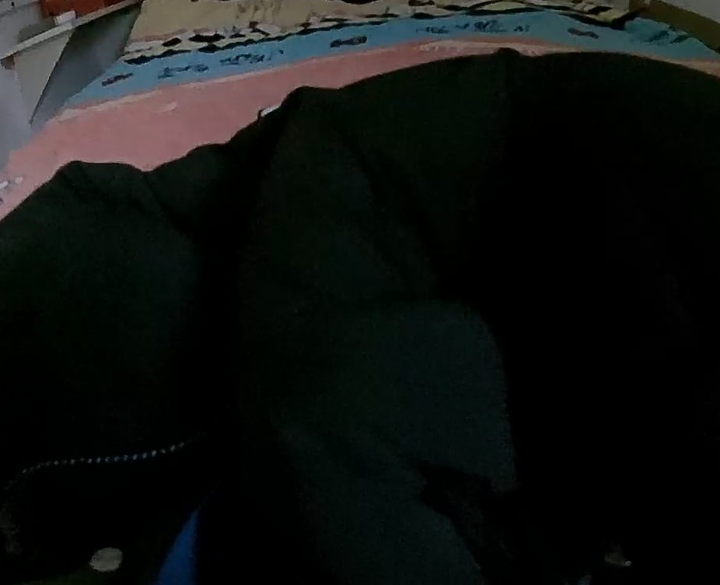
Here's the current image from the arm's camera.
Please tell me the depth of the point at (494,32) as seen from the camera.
879 millimeters
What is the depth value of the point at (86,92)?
856 millimeters
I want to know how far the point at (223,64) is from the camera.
831 millimeters
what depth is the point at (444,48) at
747 millimeters
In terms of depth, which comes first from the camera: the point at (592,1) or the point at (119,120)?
the point at (119,120)
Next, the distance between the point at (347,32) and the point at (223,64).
274 millimeters
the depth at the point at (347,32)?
913 millimeters
